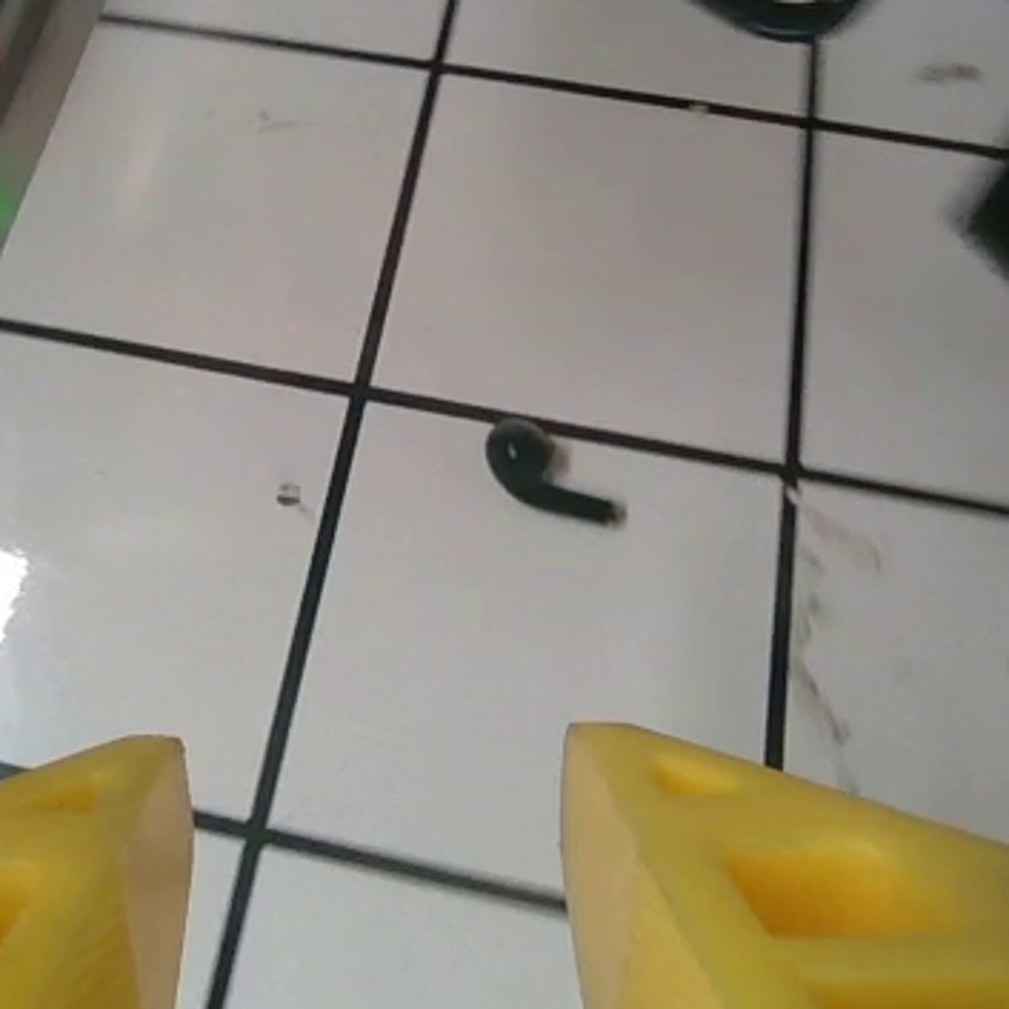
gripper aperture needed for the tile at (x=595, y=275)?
Approximately 3.7 inches
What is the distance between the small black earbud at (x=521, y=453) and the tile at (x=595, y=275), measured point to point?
Approximately 2.1 inches
